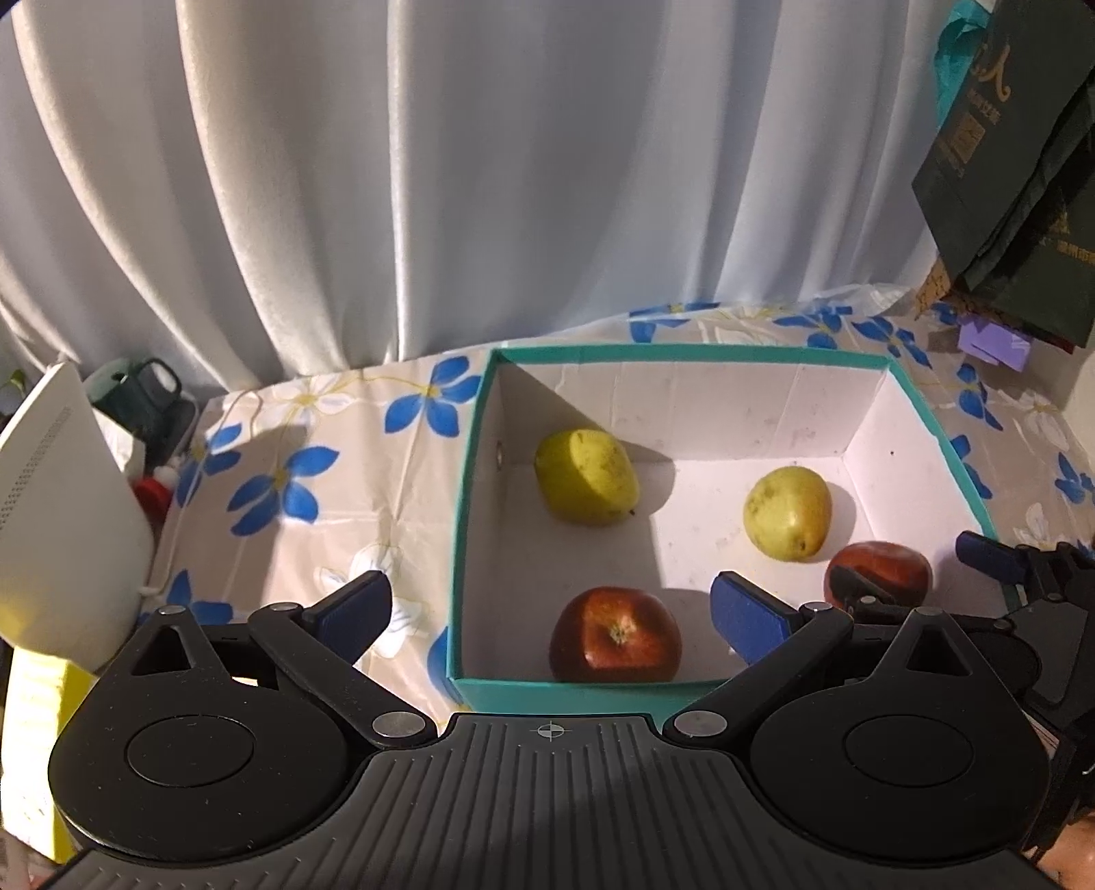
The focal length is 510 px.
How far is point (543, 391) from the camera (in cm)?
33.6
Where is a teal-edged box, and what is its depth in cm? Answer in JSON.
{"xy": [705, 418], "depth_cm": 35.5}
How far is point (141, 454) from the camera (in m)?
0.36
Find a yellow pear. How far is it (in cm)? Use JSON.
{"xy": [587, 480], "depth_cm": 31.7}
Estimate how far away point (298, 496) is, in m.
0.38
